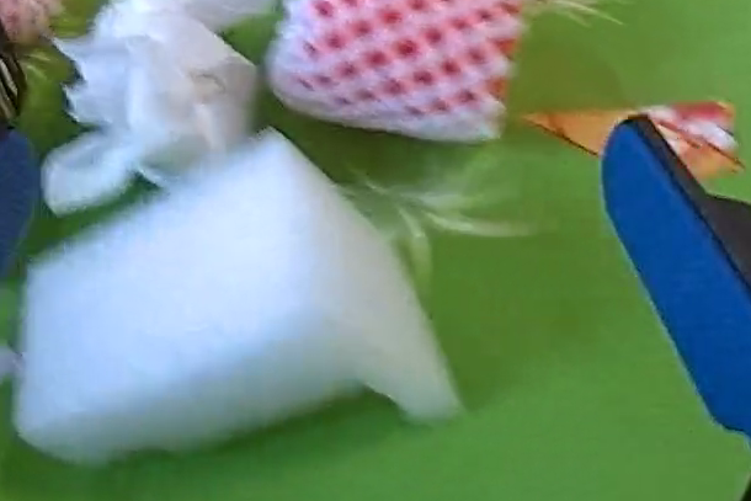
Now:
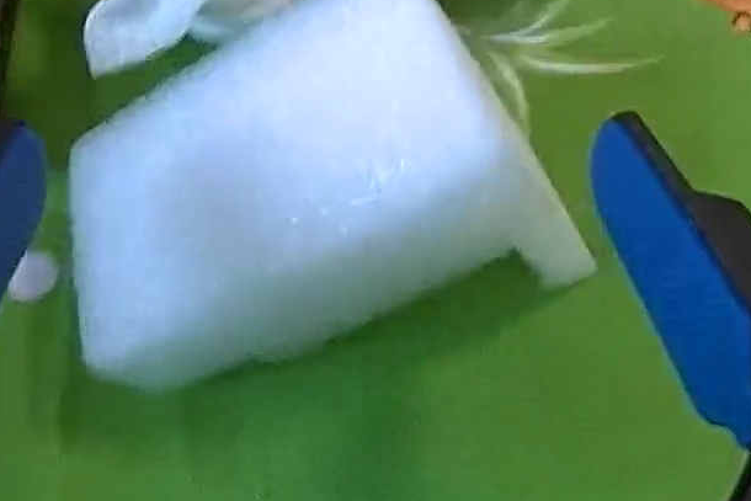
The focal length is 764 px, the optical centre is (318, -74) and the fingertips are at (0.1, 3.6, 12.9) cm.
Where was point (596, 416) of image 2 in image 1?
out of view
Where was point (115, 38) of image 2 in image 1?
[69, 183]
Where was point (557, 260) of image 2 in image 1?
[422, 401]
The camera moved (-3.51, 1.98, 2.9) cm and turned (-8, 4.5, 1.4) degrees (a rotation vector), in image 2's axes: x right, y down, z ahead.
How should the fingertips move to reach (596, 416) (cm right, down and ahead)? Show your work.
In image 1: out of view, so can't triangulate
Estimated depth ~ 11.9 cm
Right of the camera ~ 5.4 cm
Down from the camera ~ 9.6 cm
Offset = (right, down, depth) - fingertips = (5.4, 9.6, 11.9) - (0.1, 3.6, 12.9) = (5.3, 6.0, -1.0) cm
Is that point where the fingertips would close? no
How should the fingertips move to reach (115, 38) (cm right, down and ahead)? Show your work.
In image 1: (69, 183)
Lens distortion: too large to triangulate
Estimated depth ~ 15.5 cm
Right of the camera ~ -4.3 cm
Down from the camera ~ 2.4 cm
Offset = (right, down, depth) - fingertips = (-4.3, 2.4, 15.5) - (0.1, 3.6, 12.9) = (-4.4, -1.2, 2.6) cm
Is that point where the fingertips would close? no
